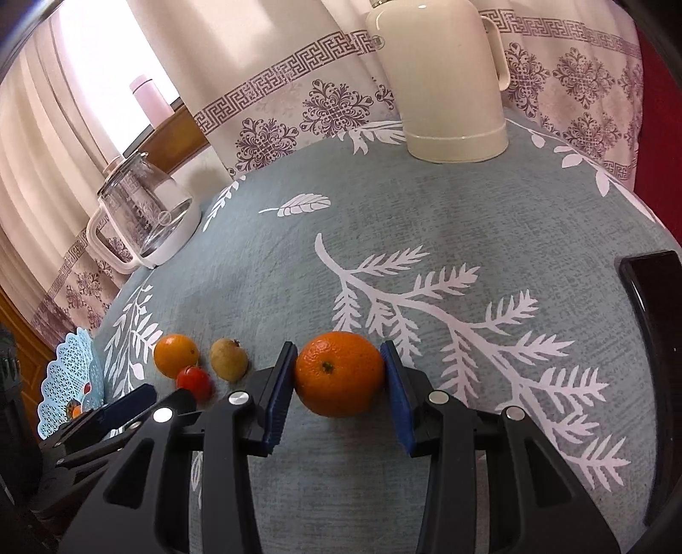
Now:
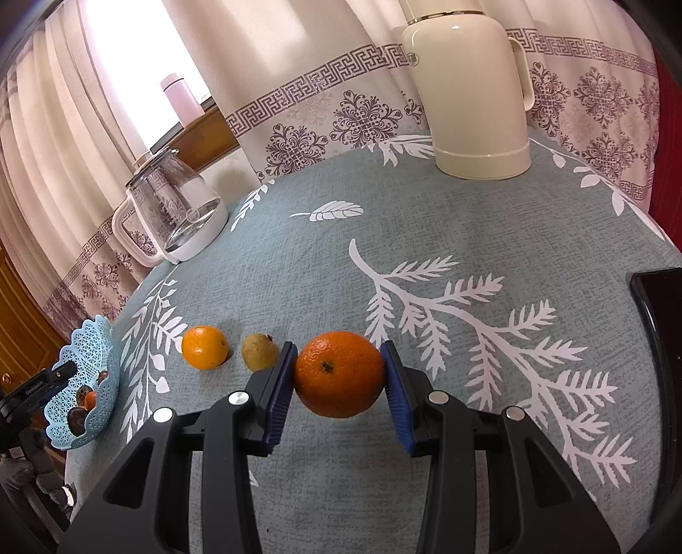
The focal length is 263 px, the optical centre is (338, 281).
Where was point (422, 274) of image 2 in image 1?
[390, 267]
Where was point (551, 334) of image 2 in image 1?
[534, 328]
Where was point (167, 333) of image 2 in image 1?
[145, 340]
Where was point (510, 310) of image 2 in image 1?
[487, 303]
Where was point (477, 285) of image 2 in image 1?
[449, 277]
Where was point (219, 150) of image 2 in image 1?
[190, 149]
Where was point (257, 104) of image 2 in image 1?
[224, 100]
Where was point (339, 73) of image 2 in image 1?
[306, 63]
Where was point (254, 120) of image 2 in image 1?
[222, 117]
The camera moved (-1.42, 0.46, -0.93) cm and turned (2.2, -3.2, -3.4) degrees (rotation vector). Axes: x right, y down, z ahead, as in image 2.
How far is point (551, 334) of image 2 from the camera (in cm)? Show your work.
Same point in image 1: (534, 328)
Lens distortion: too large to triangulate
Depth ≈ 10.7 cm
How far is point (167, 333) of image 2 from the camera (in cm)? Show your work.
Same point in image 1: (145, 340)
Lens distortion: too large to triangulate
Depth ≈ 26.4 cm
